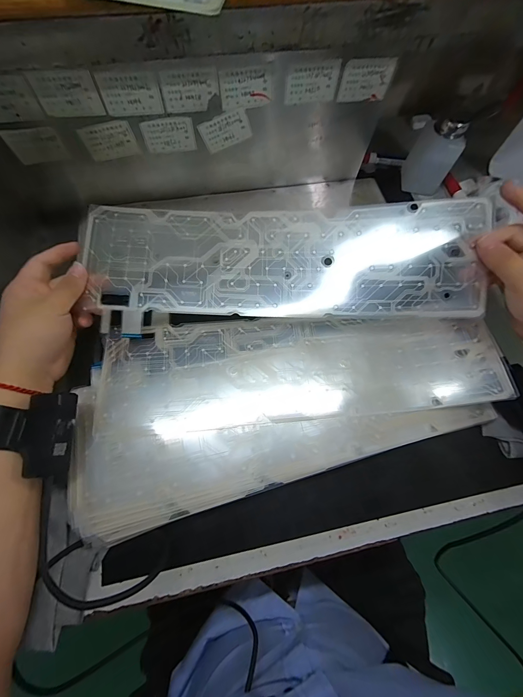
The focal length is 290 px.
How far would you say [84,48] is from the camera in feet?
0.637

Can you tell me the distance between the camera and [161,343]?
33.5 centimetres

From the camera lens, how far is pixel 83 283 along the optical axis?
0.309 metres

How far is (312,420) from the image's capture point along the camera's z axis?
12.11 inches

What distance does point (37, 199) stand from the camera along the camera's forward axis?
1.348 ft

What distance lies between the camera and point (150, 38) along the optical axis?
0.199m

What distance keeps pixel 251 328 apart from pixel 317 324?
0.078 meters

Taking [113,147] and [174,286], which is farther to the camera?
[113,147]

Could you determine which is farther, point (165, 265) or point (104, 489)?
point (165, 265)

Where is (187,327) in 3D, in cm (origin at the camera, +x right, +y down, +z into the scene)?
(-8.7, -2.4, 34.4)

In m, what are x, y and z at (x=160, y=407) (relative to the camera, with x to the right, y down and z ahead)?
(-0.105, 0.061, 0.306)

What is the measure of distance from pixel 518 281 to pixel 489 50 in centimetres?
59.5

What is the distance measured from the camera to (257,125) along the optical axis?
14.23 inches

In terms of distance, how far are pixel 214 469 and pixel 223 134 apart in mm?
391

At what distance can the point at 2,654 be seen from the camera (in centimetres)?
23.0

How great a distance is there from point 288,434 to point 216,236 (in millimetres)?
231

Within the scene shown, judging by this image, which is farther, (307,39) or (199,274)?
(199,274)

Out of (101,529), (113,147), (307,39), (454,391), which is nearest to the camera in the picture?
(307,39)

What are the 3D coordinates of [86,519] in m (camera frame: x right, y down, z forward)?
(-0.161, 0.157, 0.269)

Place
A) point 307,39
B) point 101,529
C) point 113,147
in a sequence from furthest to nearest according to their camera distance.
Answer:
point 113,147 → point 101,529 → point 307,39

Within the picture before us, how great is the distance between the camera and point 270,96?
13.10 inches

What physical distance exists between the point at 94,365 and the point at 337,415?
271 mm

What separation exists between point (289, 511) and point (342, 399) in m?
0.127
